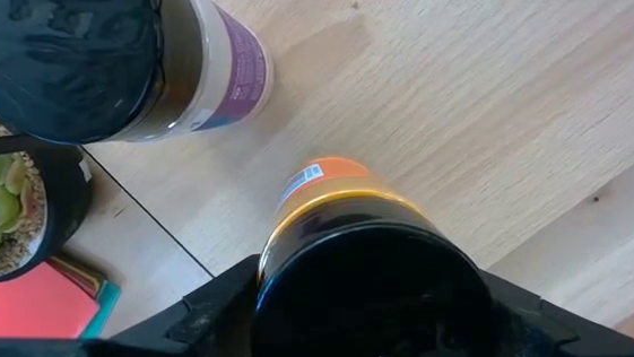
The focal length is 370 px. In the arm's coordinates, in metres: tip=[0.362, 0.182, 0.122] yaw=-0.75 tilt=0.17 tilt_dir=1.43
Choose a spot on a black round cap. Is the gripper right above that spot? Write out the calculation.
Black round cap: pixel (368, 305)
Where the gripper would land: (345, 270)
Offset right in the image: about 0.005 m
Offset up in the image: about 0.006 m, after correcting for the viewing angle (in raw pixels, the point is below the landing spot)
Image right, in the arm's axes = (cos(yaw), sin(yaw)) = (cos(-0.75), sin(-0.75)) = (0.732, -0.682)
Image up, in the arm's axes = (-sin(yaw), cos(yaw)) = (0.682, 0.732)
Move = offset right * image right + offset up * image up = 0.005 * (0.732, -0.682) + 0.006 * (0.682, 0.732) = (0.008, 0.001) m
Target = tip + move = (0.362, 0.182) + (0.008, 0.001) = (0.370, 0.183) m
Distance to move = sqrt(0.008^2 + 0.001^2) = 0.008 m
Lined up (within 0.02 m)? 0.008 < 0.02, so yes
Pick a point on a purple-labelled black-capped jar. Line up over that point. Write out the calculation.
Purple-labelled black-capped jar: pixel (118, 62)
Where the gripper would land: (345, 270)
Offset right in the image: about -0.043 m
Offset up in the image: about 0.054 m
Image right, in the arm's axes = (cos(yaw), sin(yaw)) = (cos(-0.75), sin(-0.75)) = (0.732, -0.682)
Image up, in the arm's axes = (-sin(yaw), cos(yaw)) = (0.682, 0.732)
Move = offset right * image right + offset up * image up = -0.043 * (0.732, -0.682) + 0.054 * (0.682, 0.732) = (0.005, 0.069) m
Target = tip + move = (0.362, 0.182) + (0.005, 0.069) = (0.367, 0.251) m
Distance to move = sqrt(0.005^2 + 0.069^2) = 0.069 m
Lined up before the move (within 0.02 m)? 0.069 >= 0.02, so no
